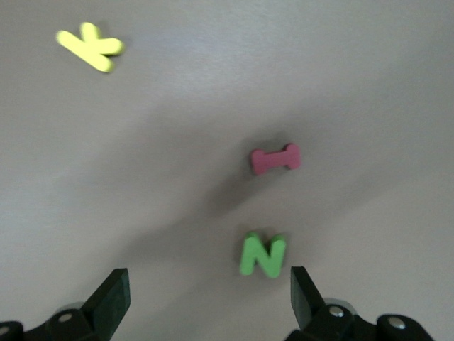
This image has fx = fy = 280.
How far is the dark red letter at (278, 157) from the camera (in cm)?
18.9
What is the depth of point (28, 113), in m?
0.181
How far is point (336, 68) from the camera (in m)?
0.178
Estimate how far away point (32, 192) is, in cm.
19.4
